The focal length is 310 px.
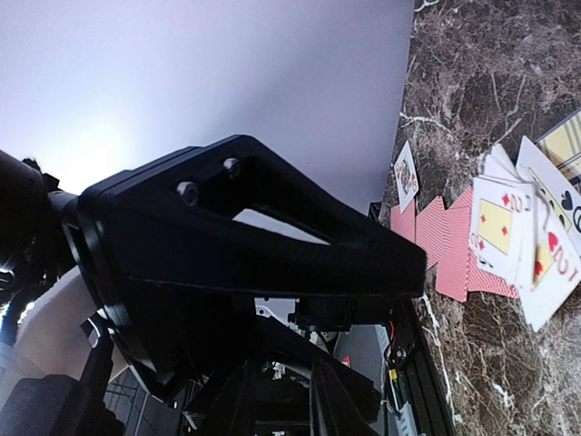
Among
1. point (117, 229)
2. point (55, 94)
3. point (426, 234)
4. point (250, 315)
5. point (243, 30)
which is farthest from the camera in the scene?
point (55, 94)

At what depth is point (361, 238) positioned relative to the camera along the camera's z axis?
0.274 feet

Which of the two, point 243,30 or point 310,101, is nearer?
point 243,30

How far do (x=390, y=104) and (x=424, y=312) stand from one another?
33.2 centimetres

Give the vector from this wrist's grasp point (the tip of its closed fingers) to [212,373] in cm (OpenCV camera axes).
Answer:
(-3.1, 1.7, 3.1)

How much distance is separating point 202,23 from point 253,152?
0.425m

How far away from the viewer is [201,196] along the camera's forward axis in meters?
0.089

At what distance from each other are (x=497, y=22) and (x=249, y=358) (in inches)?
12.25

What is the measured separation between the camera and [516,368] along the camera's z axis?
165mm

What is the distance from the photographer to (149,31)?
40.6 centimetres

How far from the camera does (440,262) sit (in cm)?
30.6

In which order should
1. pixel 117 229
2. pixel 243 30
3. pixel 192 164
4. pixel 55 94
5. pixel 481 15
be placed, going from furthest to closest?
pixel 55 94
pixel 243 30
pixel 481 15
pixel 192 164
pixel 117 229

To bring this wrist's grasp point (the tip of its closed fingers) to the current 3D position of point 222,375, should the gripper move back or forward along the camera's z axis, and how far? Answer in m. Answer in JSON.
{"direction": "forward", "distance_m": 0.030}

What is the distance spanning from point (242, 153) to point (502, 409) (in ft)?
0.841

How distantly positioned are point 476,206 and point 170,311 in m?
0.258

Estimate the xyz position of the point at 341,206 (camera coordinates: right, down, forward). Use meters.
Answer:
(0.018, -0.004, 0.091)

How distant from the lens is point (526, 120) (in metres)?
0.173

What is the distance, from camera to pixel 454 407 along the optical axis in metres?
0.231

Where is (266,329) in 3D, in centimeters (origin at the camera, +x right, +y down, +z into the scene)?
(-0.8, 5.4, 14.6)

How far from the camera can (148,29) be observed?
0.404m

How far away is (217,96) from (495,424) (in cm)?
54.6

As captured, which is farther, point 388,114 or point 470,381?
point 388,114

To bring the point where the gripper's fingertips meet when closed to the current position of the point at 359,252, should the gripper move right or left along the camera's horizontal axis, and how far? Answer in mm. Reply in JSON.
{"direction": "right", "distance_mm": 18}

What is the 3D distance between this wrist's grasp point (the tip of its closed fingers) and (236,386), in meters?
0.022

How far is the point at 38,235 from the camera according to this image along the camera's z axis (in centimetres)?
11.7

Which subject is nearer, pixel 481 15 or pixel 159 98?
pixel 481 15

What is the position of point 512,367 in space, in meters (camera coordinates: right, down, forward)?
(0.171, 0.111, 0.169)
